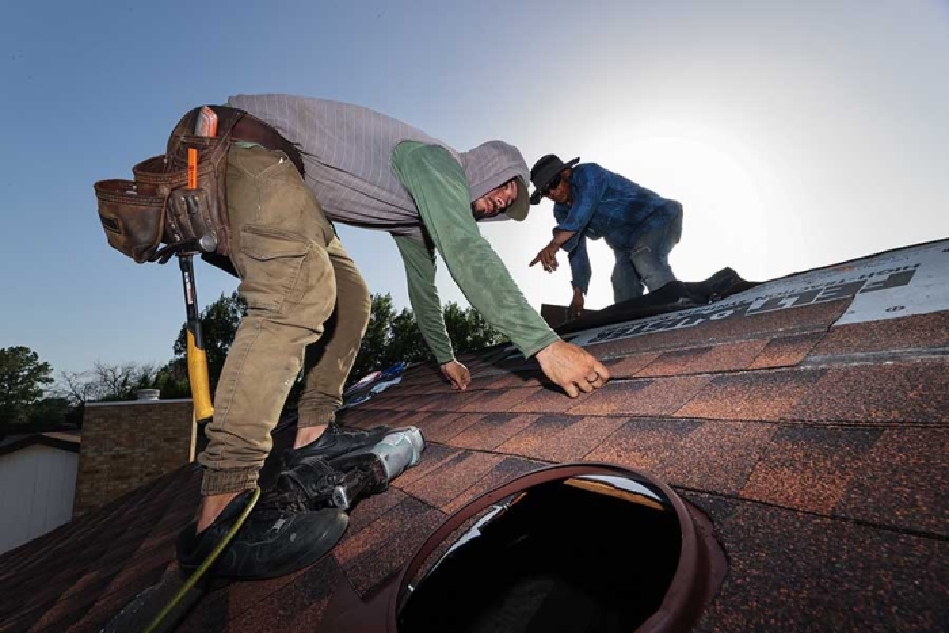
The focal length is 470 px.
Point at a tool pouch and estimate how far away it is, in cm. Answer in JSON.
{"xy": [171, 190], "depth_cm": 106.8}
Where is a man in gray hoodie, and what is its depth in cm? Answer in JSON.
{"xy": [330, 282], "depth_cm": 112.2}
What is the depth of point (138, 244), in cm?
109.6
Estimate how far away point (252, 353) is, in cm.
99.3
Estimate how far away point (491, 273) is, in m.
1.122
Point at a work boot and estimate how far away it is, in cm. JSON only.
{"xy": [262, 540], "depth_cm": 88.9}
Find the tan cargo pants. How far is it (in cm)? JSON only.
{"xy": [279, 317], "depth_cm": 103.1}
